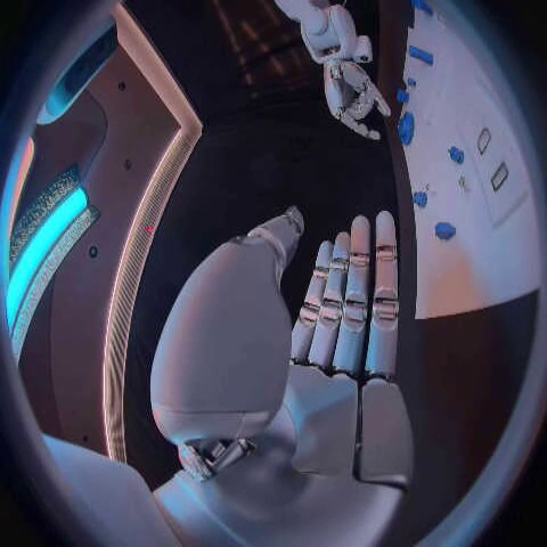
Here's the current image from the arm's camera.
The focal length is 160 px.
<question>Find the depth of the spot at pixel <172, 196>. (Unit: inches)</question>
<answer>49.2 inches.</answer>
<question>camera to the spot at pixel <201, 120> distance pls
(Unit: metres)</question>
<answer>1.401 metres.</answer>
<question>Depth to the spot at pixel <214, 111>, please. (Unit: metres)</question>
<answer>1.282 metres.</answer>
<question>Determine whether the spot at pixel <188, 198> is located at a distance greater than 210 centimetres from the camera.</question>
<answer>No.</answer>
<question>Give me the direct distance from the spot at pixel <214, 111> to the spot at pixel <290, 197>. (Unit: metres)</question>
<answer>1.476 metres.</answer>
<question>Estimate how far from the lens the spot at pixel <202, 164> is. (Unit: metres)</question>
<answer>1.180 metres.</answer>
